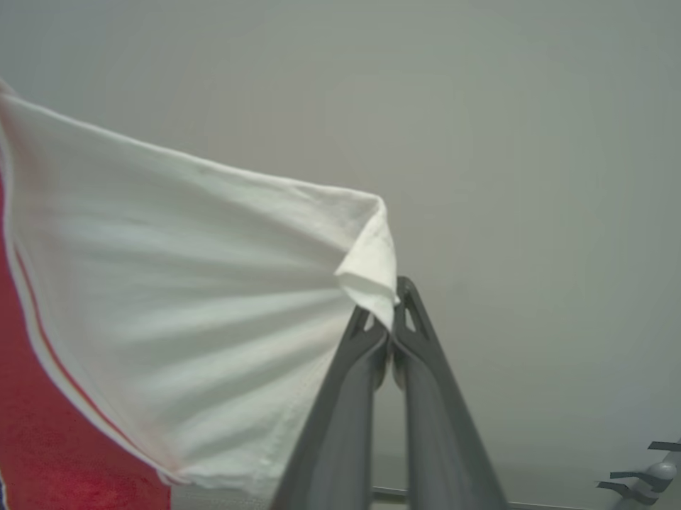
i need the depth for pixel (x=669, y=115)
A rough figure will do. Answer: Pixel (x=669, y=115) sits about 11 inches away.
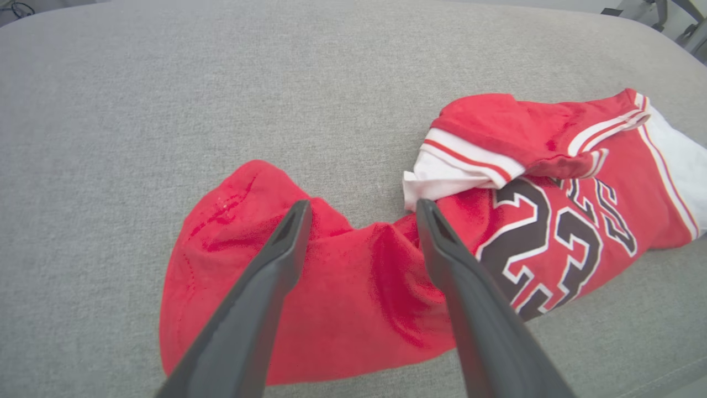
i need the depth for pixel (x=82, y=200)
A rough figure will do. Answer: Pixel (x=82, y=200) sits about 7 inches away.
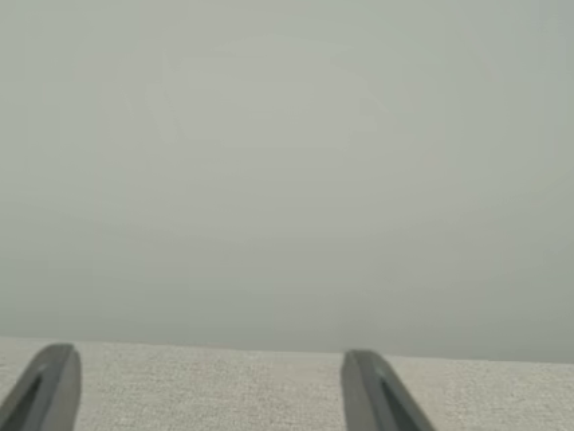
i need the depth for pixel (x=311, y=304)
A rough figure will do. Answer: Pixel (x=311, y=304) sits about 25 inches away.
